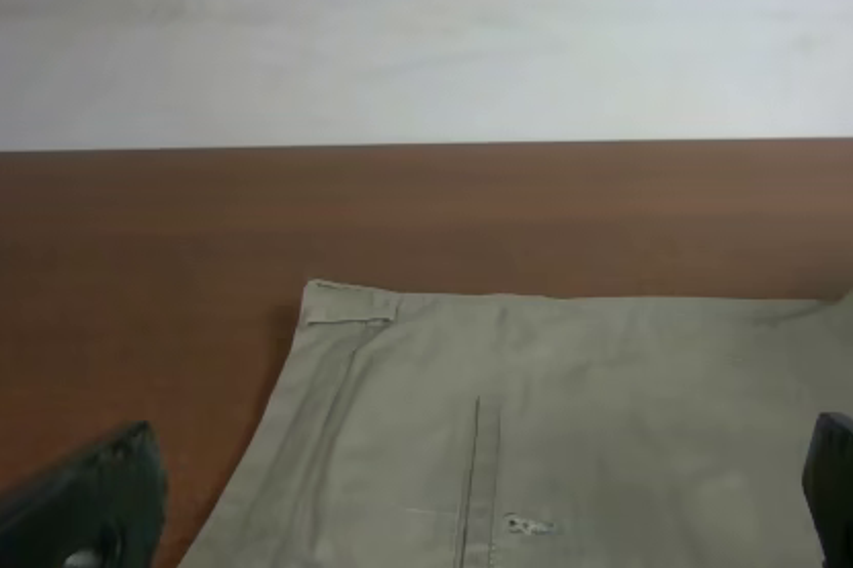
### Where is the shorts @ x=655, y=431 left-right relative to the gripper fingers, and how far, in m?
right by 0.084 metres

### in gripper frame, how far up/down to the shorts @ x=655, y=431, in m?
down by 0.176 metres

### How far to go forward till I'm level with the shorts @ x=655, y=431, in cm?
~18.7 centimetres

